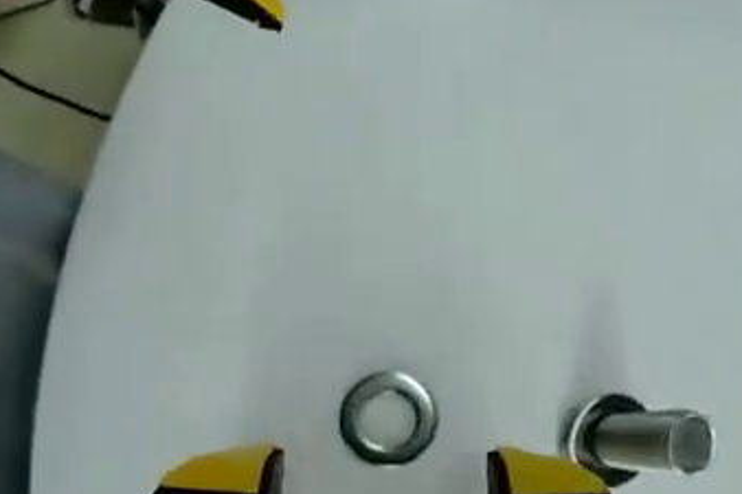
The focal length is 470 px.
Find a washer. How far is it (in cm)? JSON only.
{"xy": [394, 383], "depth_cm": 16.4}
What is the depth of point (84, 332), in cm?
18.4
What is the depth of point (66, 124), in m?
1.081
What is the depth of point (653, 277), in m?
0.169
